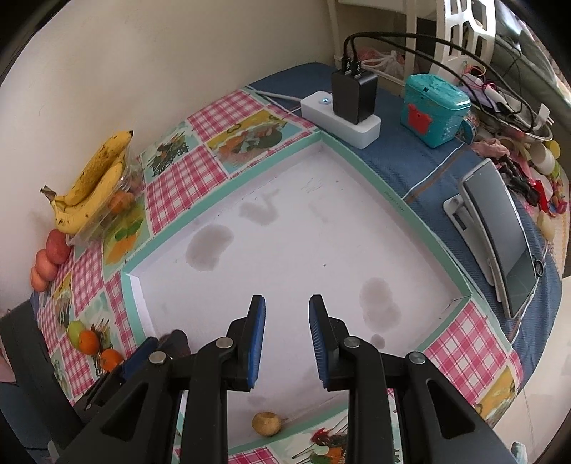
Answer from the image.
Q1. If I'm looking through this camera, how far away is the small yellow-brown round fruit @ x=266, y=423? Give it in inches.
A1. Its depth is about 5 inches.

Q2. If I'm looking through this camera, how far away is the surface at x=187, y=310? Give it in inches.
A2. Its depth is about 8 inches.

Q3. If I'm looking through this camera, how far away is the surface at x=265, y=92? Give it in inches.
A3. Its depth is about 13 inches.

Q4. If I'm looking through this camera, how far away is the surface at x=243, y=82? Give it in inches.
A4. Its depth is about 14 inches.

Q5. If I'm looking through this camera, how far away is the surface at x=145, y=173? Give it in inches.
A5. Its depth is about 13 inches.

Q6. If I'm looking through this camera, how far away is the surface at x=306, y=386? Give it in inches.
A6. Its depth is about 6 inches.

